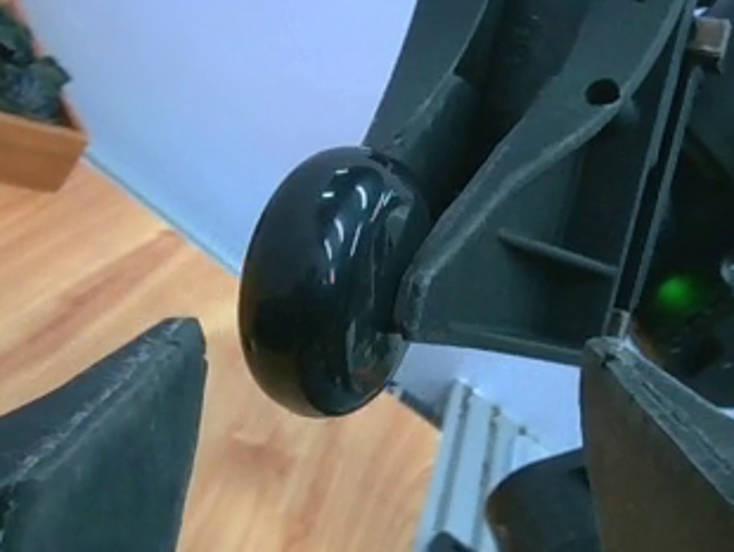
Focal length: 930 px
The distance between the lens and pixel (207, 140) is 775 millimetres.
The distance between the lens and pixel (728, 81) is 295 millimetres.
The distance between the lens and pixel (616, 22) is 218 millimetres.
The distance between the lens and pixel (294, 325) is 149 millimetres.
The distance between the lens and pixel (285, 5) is 721 millimetres.
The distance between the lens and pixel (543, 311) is 218 millimetres.
